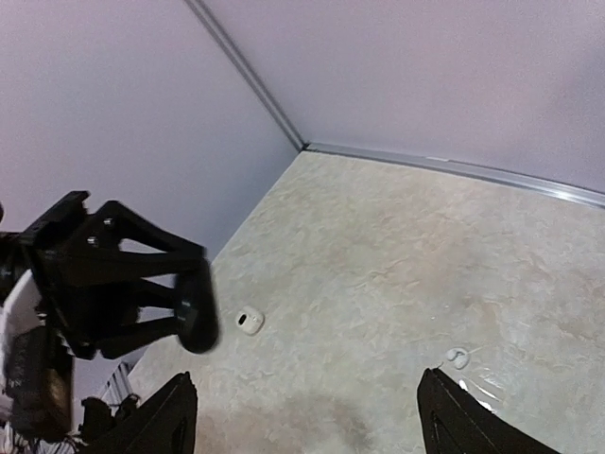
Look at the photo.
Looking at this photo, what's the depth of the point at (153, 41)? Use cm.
54.5cm
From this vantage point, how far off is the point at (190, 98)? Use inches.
25.1in
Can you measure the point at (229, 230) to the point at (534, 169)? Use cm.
66.9cm
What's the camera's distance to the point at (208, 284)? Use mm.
162mm
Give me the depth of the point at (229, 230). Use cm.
78.3cm
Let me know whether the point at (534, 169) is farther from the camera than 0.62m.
no
